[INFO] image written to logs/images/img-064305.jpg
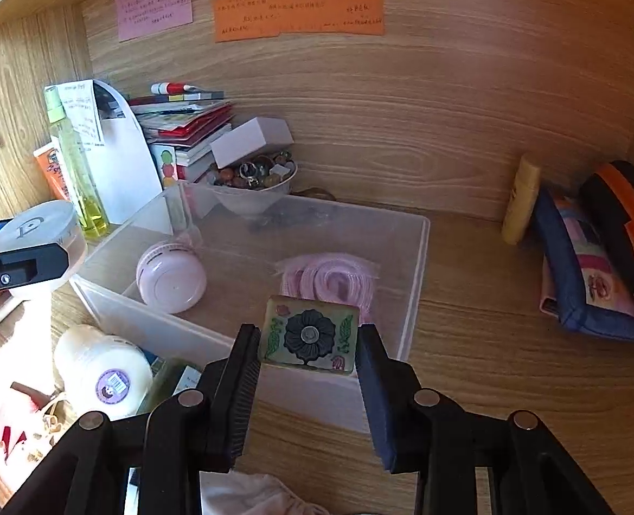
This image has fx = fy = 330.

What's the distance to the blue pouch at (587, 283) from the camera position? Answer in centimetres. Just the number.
20.9
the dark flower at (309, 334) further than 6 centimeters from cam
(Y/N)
Y.
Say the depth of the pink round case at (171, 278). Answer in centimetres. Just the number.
25.5
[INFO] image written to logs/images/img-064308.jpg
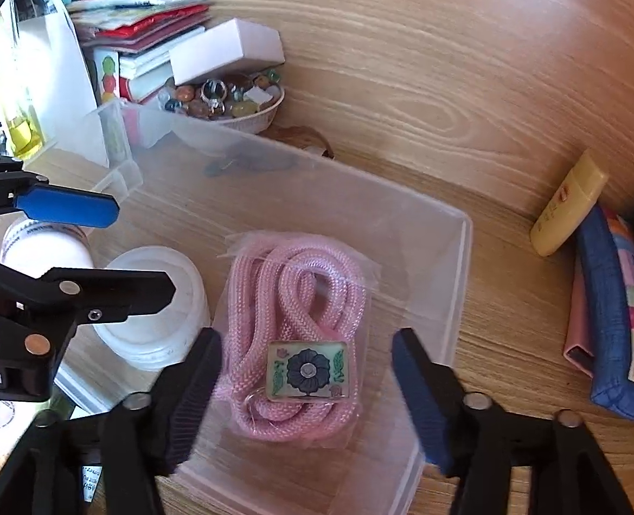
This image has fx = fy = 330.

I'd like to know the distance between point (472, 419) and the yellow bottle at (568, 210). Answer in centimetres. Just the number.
23.7
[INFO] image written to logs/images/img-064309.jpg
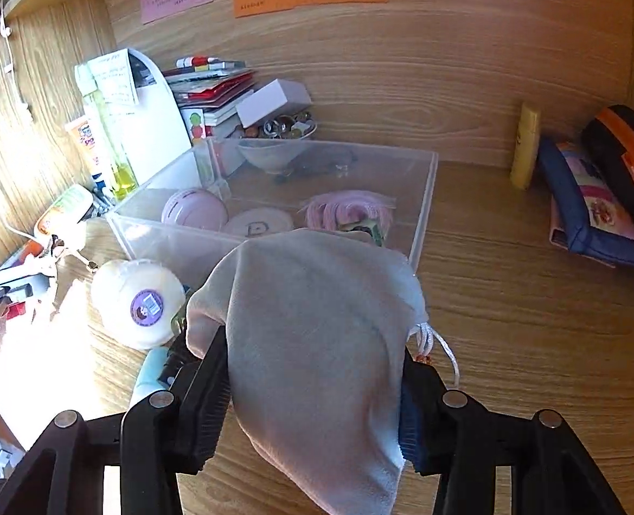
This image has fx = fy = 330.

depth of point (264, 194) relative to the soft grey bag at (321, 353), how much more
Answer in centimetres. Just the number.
29.0
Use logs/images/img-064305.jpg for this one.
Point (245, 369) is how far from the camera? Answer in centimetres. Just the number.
9.2
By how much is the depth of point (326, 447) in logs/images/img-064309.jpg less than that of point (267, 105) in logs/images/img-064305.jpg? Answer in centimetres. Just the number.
30.3
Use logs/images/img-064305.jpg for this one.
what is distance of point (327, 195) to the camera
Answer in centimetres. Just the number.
38.4
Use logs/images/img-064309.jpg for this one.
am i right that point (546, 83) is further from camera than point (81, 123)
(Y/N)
N.
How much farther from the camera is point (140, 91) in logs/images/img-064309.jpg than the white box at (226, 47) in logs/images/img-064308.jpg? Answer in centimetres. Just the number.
13.6
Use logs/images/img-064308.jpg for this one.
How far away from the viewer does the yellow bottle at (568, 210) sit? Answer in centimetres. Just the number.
21.6
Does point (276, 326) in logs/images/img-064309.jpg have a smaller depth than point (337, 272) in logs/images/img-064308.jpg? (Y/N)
Y.
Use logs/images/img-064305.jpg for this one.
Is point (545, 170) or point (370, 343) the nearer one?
point (370, 343)
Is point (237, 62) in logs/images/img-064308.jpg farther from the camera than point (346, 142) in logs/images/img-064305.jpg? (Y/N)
N.
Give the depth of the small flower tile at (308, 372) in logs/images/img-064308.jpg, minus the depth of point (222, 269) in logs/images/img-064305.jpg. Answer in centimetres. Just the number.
-19.7
